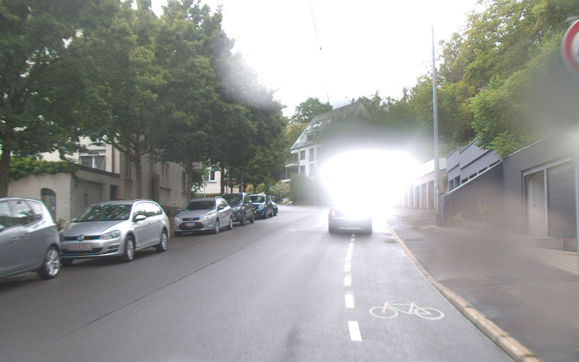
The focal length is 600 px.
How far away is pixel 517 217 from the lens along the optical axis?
80.1ft

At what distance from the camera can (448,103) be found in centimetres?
5673

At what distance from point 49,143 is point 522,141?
19885 mm

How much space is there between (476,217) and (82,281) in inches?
760

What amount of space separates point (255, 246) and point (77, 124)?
269 inches

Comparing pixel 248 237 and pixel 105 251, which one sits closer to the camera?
pixel 105 251

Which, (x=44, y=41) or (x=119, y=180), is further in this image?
(x=119, y=180)

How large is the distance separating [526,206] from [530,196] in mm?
449

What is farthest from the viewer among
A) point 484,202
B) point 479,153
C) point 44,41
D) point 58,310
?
point 479,153

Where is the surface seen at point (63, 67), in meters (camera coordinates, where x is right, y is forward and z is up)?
(-5.87, 15.88, 2.81)

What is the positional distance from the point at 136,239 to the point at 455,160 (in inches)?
1226

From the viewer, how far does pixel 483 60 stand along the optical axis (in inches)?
1360

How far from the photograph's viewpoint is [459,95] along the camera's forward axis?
65.5 m

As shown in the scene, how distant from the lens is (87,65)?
16329mm

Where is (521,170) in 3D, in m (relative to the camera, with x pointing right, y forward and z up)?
(9.27, 23.95, 0.41)

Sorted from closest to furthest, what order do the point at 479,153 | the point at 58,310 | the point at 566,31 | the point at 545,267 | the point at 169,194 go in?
the point at 566,31, the point at 58,310, the point at 545,267, the point at 479,153, the point at 169,194

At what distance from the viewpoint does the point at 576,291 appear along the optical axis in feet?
28.2

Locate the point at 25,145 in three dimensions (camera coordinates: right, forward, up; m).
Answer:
(-7.65, 17.68, 0.98)

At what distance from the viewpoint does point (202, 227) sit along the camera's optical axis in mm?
24626

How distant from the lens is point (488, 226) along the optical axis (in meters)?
26.2

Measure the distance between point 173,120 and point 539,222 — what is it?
1494 centimetres

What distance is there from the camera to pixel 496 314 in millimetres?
7346

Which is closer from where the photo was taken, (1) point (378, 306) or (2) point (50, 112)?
(1) point (378, 306)
